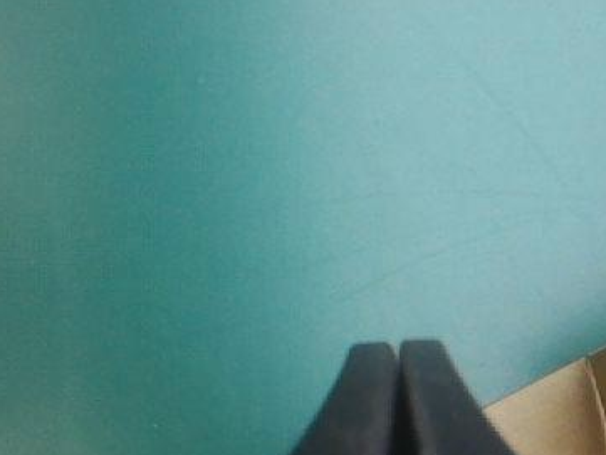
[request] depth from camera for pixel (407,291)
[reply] 39 centimeters
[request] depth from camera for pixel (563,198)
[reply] 40 centimeters
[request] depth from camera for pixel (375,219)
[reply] 39 centimeters
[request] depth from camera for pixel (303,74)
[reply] 41 centimeters
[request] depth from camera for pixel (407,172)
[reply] 40 centimeters
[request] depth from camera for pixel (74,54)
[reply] 42 centimeters
